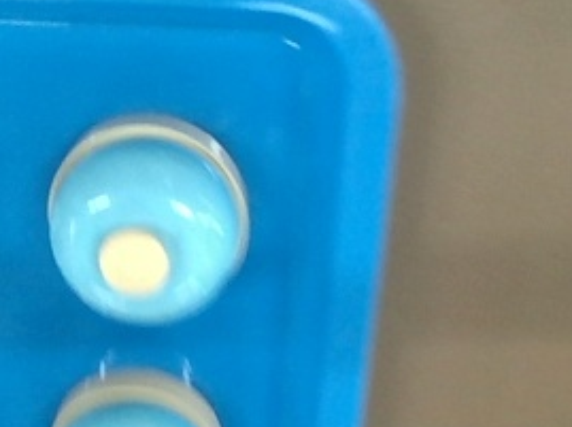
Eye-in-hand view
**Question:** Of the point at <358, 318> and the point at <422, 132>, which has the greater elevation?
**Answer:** the point at <358, 318>

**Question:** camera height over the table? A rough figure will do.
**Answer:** 26 centimetres

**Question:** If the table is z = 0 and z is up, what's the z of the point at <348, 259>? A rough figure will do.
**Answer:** 3 centimetres

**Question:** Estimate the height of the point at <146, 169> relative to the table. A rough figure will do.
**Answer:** 4 centimetres

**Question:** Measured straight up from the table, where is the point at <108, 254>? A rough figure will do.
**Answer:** 5 centimetres

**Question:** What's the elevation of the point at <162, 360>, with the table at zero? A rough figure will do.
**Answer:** 0 centimetres

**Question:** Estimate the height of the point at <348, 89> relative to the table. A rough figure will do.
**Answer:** 3 centimetres

